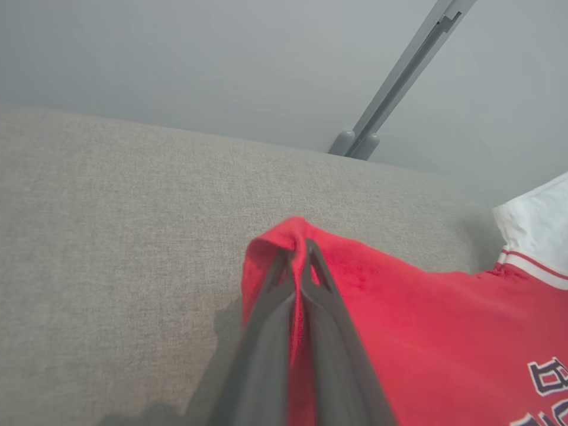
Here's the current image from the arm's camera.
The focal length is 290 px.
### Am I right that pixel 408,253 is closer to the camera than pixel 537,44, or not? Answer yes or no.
yes

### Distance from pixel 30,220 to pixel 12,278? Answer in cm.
approx. 3.5 centimetres

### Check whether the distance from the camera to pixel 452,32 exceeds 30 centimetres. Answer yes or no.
yes

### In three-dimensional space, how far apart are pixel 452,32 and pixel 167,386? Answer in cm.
approx. 65.8 centimetres

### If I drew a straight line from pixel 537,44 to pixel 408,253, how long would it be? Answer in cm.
approx. 62.7 centimetres

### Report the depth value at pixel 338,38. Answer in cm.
approx. 47.1 centimetres

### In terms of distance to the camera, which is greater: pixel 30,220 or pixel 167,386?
pixel 30,220

